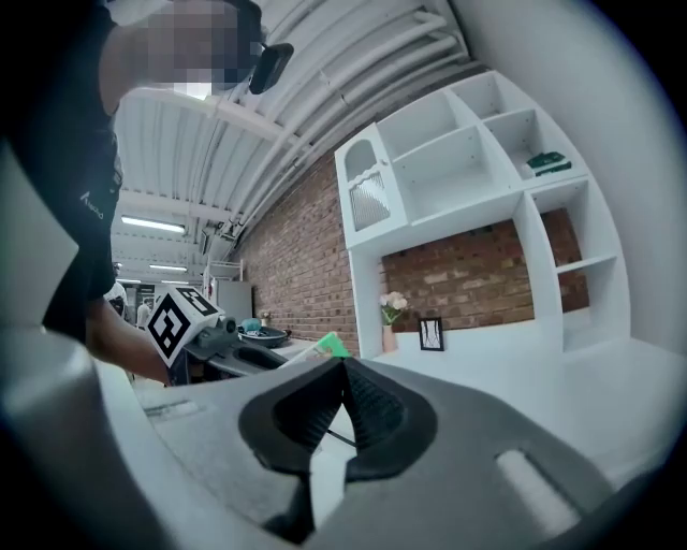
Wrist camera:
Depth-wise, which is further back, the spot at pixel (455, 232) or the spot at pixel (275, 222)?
It's the spot at pixel (275, 222).
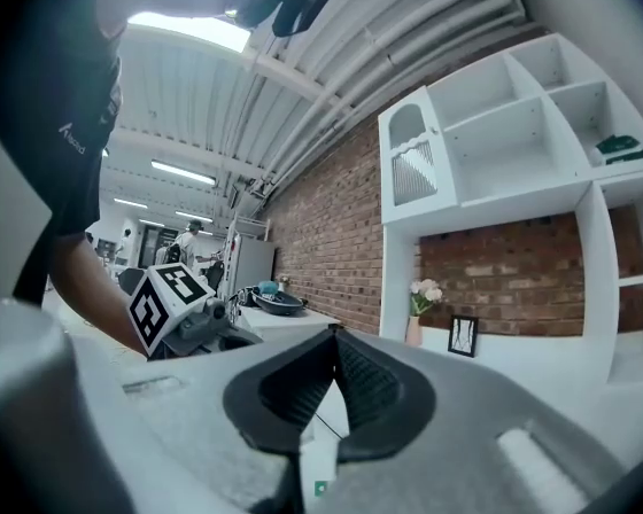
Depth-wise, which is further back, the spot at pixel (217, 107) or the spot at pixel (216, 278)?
It's the spot at pixel (216, 278).
